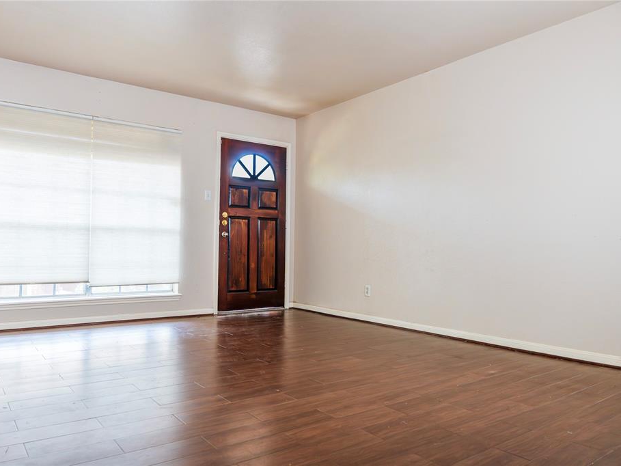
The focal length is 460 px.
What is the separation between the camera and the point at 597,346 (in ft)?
10.6

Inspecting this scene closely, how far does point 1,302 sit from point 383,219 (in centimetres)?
376

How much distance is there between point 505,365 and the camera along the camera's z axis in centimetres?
315

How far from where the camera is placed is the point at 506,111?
3817mm

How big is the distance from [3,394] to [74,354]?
35.4 inches

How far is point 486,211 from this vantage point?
3.93 m

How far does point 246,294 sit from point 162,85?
259 centimetres

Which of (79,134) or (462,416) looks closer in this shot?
(462,416)

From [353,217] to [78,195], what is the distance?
2.91 metres

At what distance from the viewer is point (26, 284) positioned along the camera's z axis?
424 centimetres

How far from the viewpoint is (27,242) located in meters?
4.21

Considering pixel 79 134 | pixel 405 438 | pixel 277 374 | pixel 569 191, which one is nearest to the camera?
pixel 405 438

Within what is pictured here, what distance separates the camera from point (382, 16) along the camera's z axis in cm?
335

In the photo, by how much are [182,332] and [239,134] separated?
2.60m

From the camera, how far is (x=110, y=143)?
468 cm

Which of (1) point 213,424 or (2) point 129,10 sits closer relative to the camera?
(1) point 213,424

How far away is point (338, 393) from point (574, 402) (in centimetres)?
121

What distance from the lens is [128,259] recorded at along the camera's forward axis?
4771 millimetres

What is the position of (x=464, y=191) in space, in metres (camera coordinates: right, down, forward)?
(1.37, -0.37, 4.12)

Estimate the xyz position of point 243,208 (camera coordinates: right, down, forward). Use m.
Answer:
(-0.83, -0.31, 5.63)

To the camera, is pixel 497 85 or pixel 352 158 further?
pixel 352 158

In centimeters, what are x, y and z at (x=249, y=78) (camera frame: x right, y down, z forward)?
(-62, -156, 461)

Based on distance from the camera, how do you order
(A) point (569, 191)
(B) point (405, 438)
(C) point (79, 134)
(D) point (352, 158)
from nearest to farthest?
(B) point (405, 438), (A) point (569, 191), (C) point (79, 134), (D) point (352, 158)
